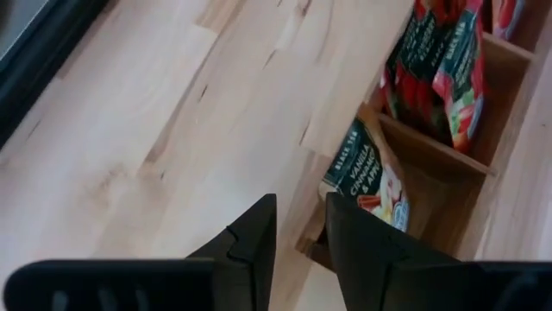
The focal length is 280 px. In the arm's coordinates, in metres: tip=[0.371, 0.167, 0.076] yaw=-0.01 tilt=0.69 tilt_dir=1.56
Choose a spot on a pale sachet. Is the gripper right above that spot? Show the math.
Pale sachet: at (369, 173)
Where the gripper would land: (293, 227)
Gap right in the picture ≈ 0.033 m
Gap up in the picture ≈ 0.019 m
Picture right, in the arm's axes = (cos(yaw), sin(yaw)) = (cos(-0.01), sin(-0.01)) = (1.000, -0.010)
Picture up, in the arm's axes = (-sin(yaw), cos(yaw)) = (0.010, 1.000)
Move = gap right × picture right + gap up × picture up = 0.033 × (1.000, -0.010) + 0.019 × (0.010, 1.000) = (0.033, 0.019) m
Goal = tip + move = (0.371, 0.167) + (0.033, 0.019) = (0.404, 0.186) m
Distance to move = √(0.033² + 0.019²) = 0.038 m
Lined up (within 0.02 m)? 0.038 ≥ 0.02, so no
